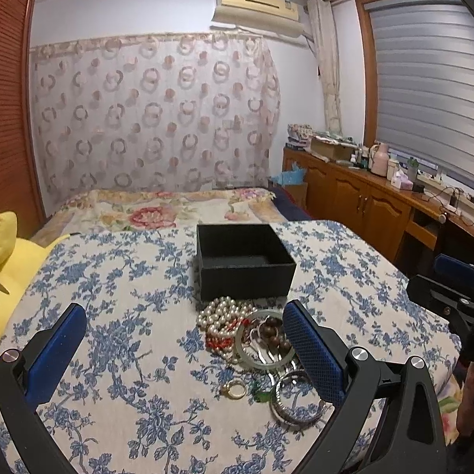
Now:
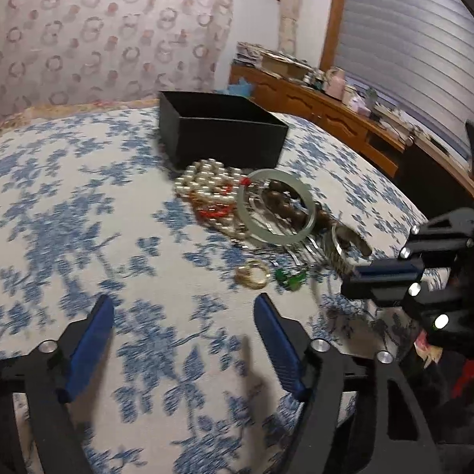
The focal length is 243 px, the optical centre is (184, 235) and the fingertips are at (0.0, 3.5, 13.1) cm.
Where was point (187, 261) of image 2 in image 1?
[191, 376]
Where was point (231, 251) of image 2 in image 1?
[224, 372]
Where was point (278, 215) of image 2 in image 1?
[269, 344]
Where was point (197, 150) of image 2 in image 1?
[219, 286]
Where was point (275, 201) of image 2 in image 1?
[267, 335]
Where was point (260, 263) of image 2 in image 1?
[242, 382]
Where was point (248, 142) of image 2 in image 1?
[260, 280]
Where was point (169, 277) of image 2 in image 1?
[177, 385]
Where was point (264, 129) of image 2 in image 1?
[273, 270]
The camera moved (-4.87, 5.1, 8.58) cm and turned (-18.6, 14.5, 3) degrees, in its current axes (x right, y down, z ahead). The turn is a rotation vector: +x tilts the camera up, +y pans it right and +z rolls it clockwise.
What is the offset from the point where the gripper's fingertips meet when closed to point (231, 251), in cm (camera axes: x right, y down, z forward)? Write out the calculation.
Same point in image 1: (224, 372)
Lens distortion: too large to triangulate
Depth by eye ≈ 17.4 cm
Right of the camera = (x − centre x) × depth ÷ focal length = (231 − 184) × 17.4 ÷ 243 = 3.4 cm
Down from the camera = (y − centre y) × depth ÷ focal length = (251 − 235) × 17.4 ÷ 243 = 1.1 cm
Offset = (right, down, depth) − fingertips = (3.4, 1.1, 17.4) − (0.0, 3.5, 13.1) = (3.4, -2.4, 4.3) cm
Between the fingers? no
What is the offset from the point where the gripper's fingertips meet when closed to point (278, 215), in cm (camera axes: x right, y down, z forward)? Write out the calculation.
Same point in image 1: (269, 344)
Lens distortion: too large to triangulate
Depth by eye ≈ 20.2 cm
Right of the camera ≈ 8.3 cm
Down from the camera ≈ -1.7 cm
Offset = (right, down, depth) − fingertips = (8.3, -1.7, 20.2) − (0.0, 3.5, 13.1) = (8.3, -5.2, 7.1) cm
Between the fingers? no
